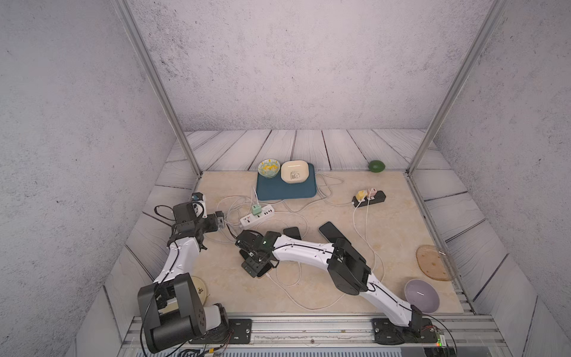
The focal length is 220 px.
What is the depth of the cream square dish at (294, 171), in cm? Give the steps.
Edge pixels: (279, 171), (308, 171)
Physical size ≈ 15.2 cm
Size in pixels = 308 − 279 = 29 px
Depth = focal length × physical size / size in pixels = 220 × 15.2 / 29 = 115.3 cm
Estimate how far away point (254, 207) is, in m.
0.984
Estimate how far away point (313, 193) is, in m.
1.114
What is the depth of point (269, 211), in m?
1.031
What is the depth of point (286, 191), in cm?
113.2
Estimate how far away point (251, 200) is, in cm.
107.2
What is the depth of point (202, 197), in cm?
80.5
